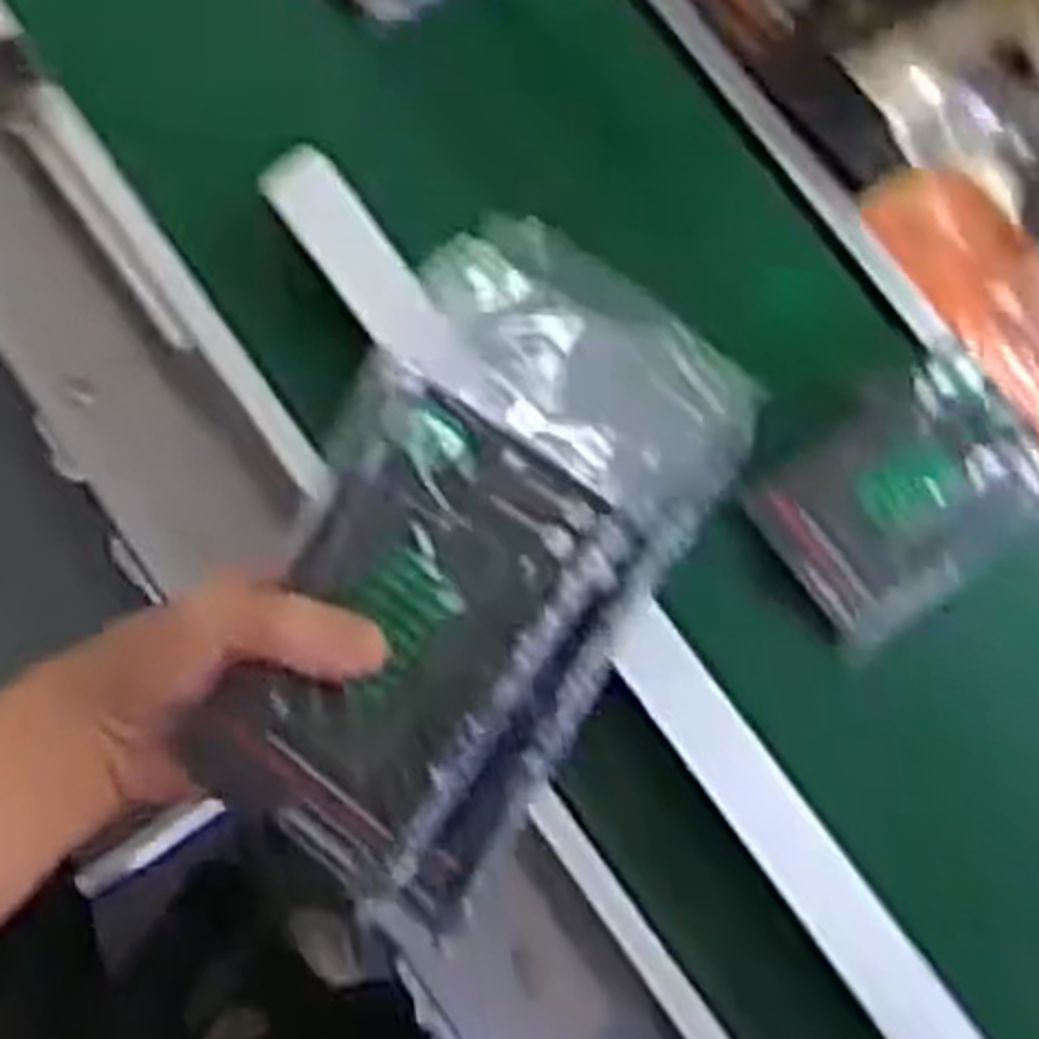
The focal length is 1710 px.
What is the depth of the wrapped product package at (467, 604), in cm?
50.8
